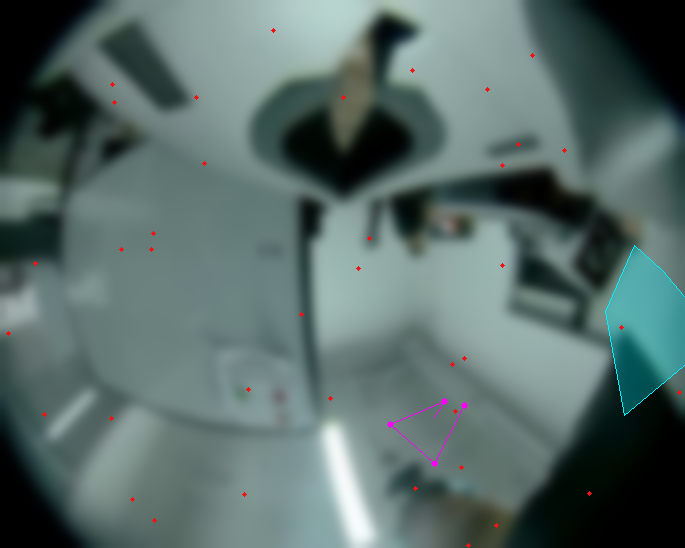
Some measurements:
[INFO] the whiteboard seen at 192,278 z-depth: 27 cm
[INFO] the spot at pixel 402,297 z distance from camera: 253 cm
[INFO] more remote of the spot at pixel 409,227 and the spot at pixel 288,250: the spot at pixel 409,227
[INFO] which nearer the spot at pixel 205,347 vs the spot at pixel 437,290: the spot at pixel 205,347
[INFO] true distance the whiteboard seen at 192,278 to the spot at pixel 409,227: 182 cm
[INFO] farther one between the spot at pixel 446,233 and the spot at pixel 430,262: the spot at pixel 430,262
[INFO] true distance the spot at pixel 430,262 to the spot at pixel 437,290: 48 cm
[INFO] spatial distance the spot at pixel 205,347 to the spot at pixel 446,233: 247 cm
